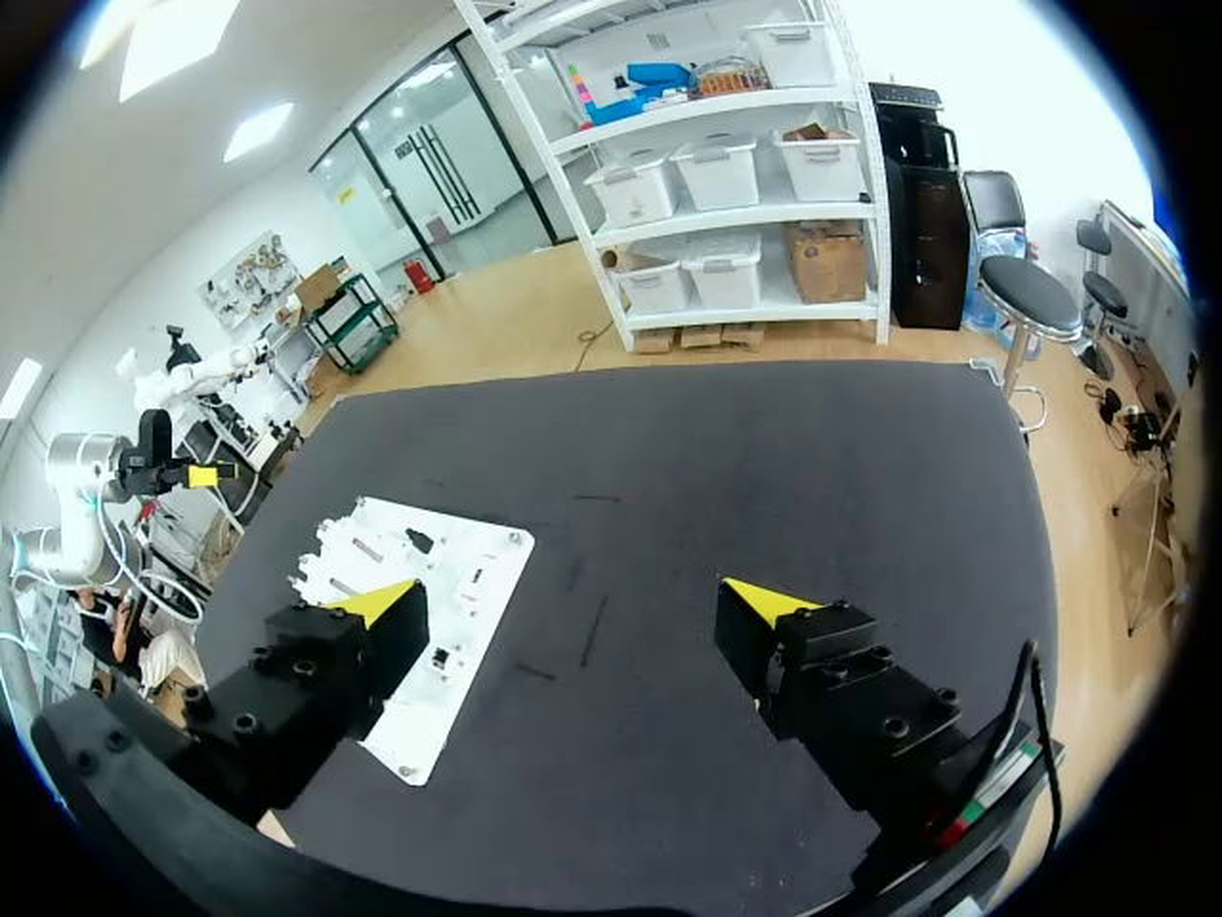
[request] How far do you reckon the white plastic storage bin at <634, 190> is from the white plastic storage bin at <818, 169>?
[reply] About 24.0 inches.
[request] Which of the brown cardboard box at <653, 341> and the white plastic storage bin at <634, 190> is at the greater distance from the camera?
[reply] The brown cardboard box.
